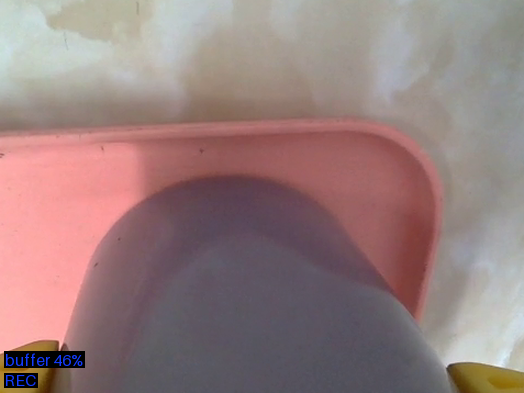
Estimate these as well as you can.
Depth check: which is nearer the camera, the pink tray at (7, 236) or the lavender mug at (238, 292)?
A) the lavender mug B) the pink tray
A)
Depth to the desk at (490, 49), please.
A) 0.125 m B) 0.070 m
A)
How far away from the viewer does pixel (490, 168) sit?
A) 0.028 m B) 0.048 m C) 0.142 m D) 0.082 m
C)
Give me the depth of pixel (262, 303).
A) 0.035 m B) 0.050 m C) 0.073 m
C)
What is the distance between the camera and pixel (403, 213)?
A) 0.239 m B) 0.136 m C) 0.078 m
B)
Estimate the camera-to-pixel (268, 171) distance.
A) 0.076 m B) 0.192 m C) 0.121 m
C)
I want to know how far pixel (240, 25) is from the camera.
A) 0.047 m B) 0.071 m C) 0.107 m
C)
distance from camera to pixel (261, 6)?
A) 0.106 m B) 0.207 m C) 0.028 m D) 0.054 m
A)
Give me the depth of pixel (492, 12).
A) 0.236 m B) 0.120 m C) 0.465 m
B)
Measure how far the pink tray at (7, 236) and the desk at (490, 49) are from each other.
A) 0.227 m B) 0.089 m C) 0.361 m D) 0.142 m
D)
